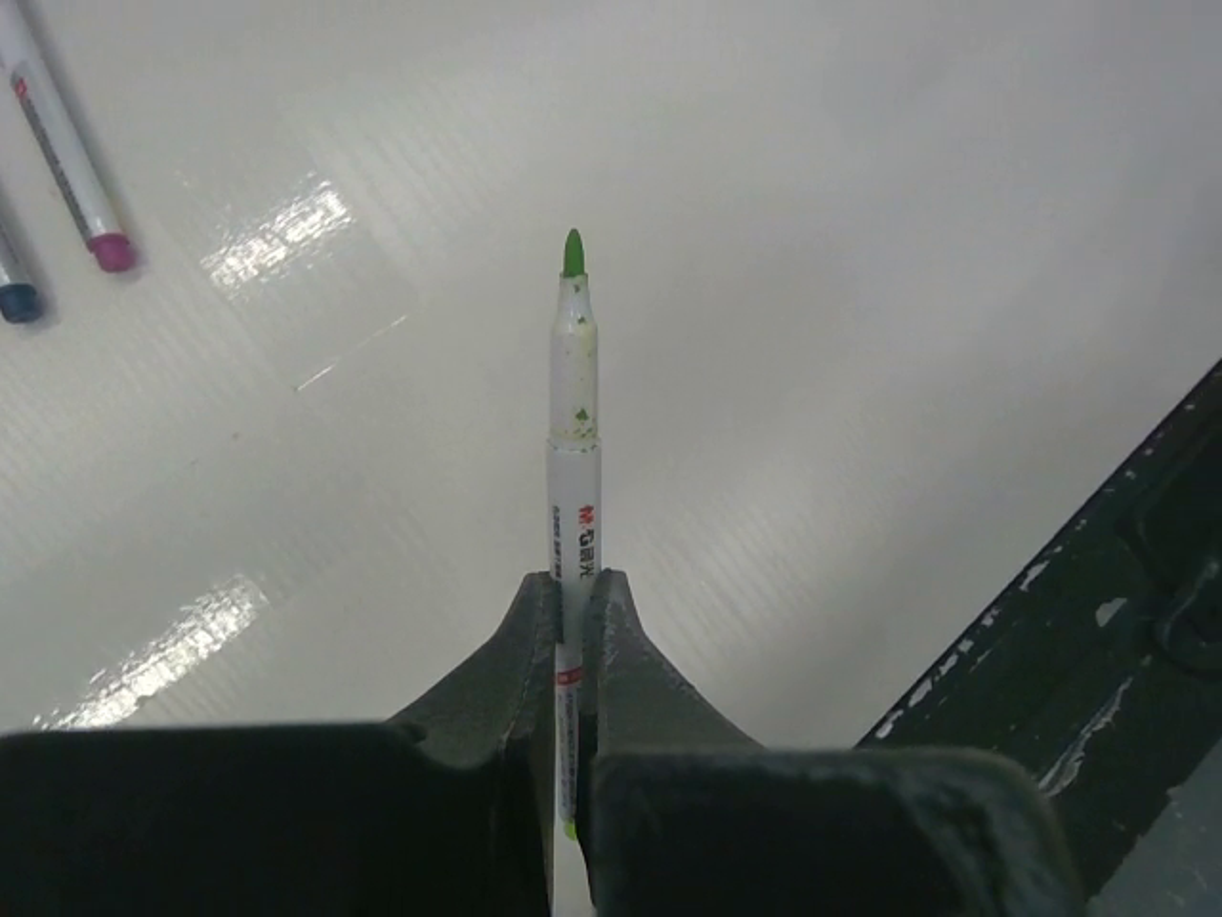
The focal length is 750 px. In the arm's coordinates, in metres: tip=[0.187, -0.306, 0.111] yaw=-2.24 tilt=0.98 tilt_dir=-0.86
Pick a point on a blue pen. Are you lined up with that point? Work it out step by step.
Blue pen: pixel (20, 297)
Going straight down, the gripper lands at: (512, 576)
Offset right in the image ≈ -0.136 m
Offset up in the image ≈ 0.076 m
Image right, in the arm's axes = (cos(yaw), sin(yaw)) = (cos(-2.24), sin(-2.24)) = (-0.620, -0.784)
Image up, in the arm's axes = (-sin(yaw), cos(yaw)) = (0.784, -0.620)
Move = offset right × image right + offset up × image up = -0.136 × (-0.620, -0.784) + 0.076 × (0.784, -0.620) = (0.144, 0.060) m
Target = tip + move = (0.187, -0.306) + (0.144, 0.060) = (0.331, -0.246) m
Distance to move = √(0.144² + 0.060²) = 0.156 m
Lined up (within 0.02 m)? 0.156 ≥ 0.02, so no
